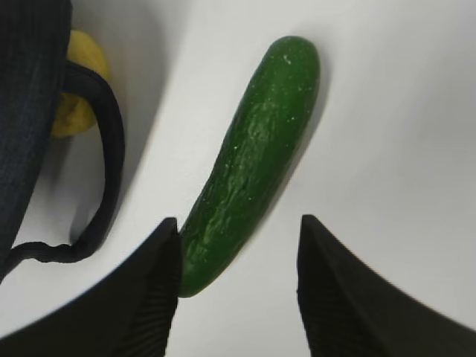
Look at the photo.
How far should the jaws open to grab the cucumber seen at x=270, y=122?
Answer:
4.1 cm
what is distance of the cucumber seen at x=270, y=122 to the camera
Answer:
20.4 cm
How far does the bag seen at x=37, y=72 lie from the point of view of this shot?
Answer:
15.4 cm
